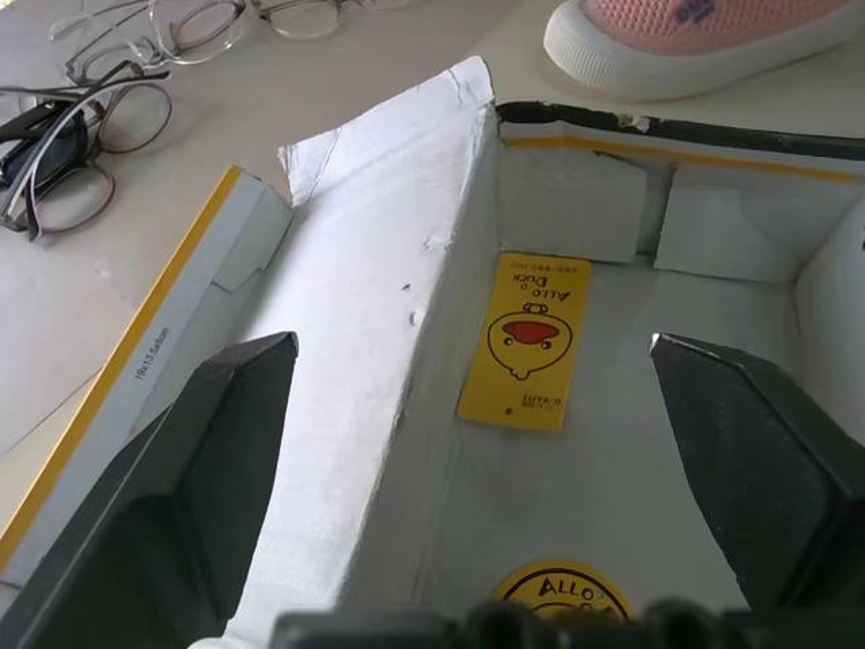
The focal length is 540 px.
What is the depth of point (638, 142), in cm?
18.5
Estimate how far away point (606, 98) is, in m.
0.280
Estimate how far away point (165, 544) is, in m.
0.061
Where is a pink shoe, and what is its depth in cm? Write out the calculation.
Pixel: (629, 47)
Opposite edges: (546, 49), (826, 49)
Size in pixels = 826 − 546 = 280 px
Physical size ≈ 13.7 cm
Distance = focal length × physical size / size in pixels = 540 × 13.7 / 280 = 26.4 cm
